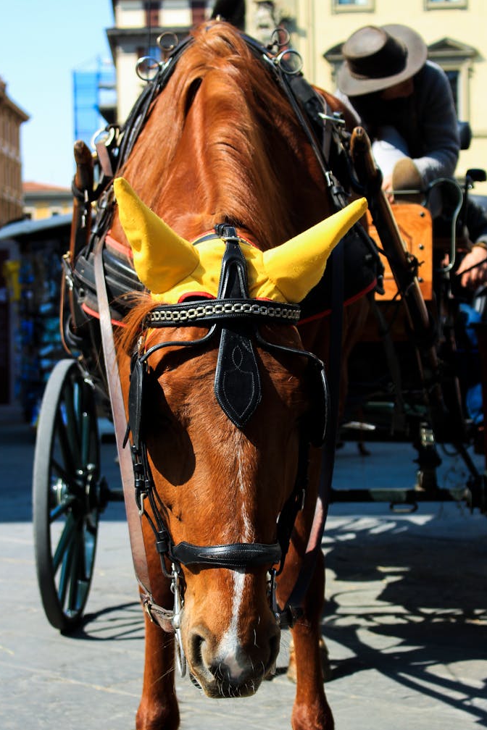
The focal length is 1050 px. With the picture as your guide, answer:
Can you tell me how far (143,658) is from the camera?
3.72 metres

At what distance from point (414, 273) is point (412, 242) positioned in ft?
1.39

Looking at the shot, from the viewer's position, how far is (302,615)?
109 inches

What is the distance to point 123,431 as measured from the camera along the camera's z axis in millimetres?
2593

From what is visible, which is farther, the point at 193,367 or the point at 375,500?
the point at 375,500

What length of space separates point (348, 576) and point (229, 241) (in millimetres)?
3121

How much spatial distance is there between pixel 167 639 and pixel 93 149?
1614mm

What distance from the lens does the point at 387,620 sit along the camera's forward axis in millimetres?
4216

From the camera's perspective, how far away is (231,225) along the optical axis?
2.28m

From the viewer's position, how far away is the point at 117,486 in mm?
8533

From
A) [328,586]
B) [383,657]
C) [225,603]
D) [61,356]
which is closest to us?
[225,603]

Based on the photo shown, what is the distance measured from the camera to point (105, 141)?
3.33 metres

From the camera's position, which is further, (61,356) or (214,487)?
(61,356)

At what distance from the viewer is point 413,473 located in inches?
352

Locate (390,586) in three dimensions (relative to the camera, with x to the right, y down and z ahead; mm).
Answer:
(673, 1014, 4762)

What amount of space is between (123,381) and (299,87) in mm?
1180

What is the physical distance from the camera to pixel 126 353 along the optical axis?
7.91 feet

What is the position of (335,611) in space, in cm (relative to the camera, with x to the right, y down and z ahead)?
(39, 104, 438)

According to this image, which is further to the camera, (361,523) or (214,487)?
(361,523)

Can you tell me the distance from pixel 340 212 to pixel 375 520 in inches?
184

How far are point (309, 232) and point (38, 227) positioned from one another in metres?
9.25

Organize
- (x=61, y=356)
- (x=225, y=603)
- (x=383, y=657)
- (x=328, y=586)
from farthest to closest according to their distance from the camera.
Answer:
(x=61, y=356) → (x=328, y=586) → (x=383, y=657) → (x=225, y=603)

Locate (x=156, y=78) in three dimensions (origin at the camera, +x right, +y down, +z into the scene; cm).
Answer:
(-26, -86, 316)
